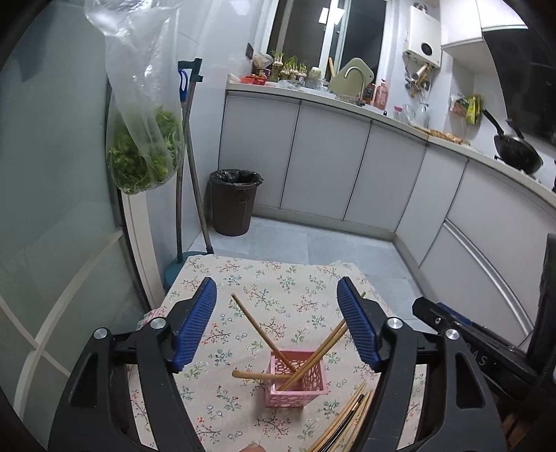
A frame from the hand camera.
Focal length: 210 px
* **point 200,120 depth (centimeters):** 80
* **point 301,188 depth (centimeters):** 125
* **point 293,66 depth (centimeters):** 135
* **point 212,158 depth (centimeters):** 107
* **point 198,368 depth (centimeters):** 30
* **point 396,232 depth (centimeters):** 133
